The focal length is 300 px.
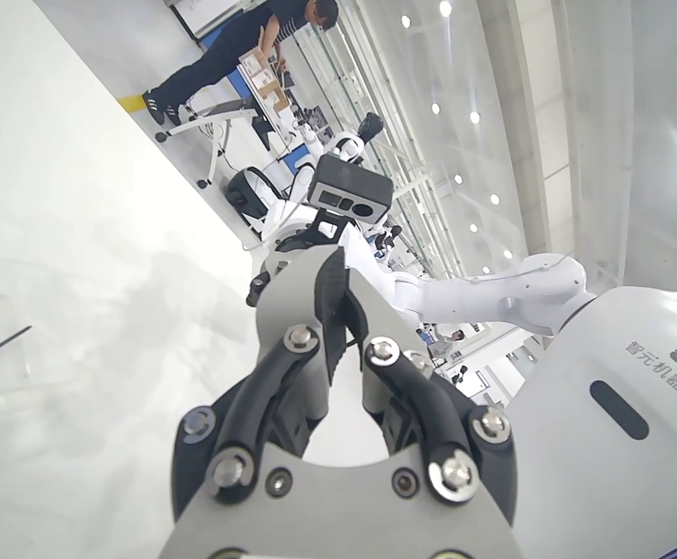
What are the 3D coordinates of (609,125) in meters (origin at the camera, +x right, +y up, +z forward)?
(2.977, 1.694, 3.040)

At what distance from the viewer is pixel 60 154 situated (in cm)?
33.7

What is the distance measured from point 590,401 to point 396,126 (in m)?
6.028

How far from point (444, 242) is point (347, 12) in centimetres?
432.2

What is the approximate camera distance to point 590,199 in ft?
12.700

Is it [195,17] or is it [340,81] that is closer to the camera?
[195,17]

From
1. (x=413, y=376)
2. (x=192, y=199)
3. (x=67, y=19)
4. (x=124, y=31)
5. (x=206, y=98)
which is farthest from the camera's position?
(x=206, y=98)

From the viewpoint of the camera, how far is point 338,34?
15.770 feet

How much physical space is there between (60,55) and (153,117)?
6.838 ft

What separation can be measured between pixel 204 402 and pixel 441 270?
6228mm

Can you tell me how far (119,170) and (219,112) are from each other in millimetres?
2192

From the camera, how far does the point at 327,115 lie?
17.736 feet

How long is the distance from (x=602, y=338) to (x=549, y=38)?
4401 mm

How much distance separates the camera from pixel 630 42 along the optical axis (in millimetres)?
2342

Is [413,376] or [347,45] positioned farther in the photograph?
[347,45]

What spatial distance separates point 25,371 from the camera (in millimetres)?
209

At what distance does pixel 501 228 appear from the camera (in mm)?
5654

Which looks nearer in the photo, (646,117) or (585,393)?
(585,393)

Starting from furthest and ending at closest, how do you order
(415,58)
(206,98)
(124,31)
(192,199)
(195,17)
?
(415,58)
(195,17)
(206,98)
(124,31)
(192,199)

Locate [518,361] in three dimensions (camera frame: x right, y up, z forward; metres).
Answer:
(2.810, -1.287, 4.646)

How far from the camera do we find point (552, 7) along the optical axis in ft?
9.486

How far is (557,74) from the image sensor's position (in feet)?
10.825

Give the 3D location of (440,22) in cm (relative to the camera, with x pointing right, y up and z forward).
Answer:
(145.0, 368.3, 404.2)
